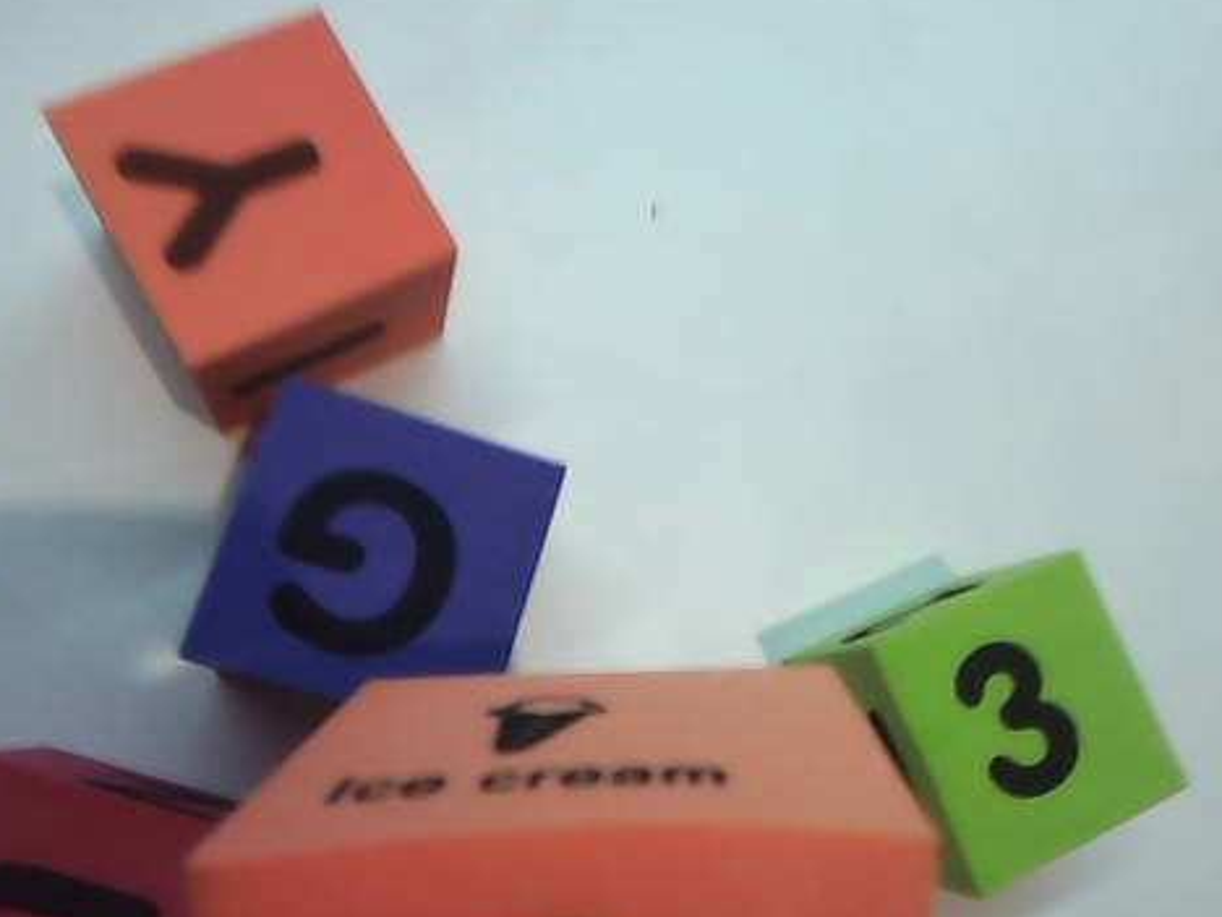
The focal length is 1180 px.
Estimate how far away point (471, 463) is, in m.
0.205
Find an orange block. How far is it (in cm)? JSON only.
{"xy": [594, 910], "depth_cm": 7.6}
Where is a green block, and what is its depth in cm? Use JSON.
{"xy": [1001, 688], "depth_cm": 22.5}
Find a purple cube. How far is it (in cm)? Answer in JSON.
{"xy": [385, 531], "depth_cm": 20.0}
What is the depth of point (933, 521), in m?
0.282
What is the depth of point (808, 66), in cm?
29.3
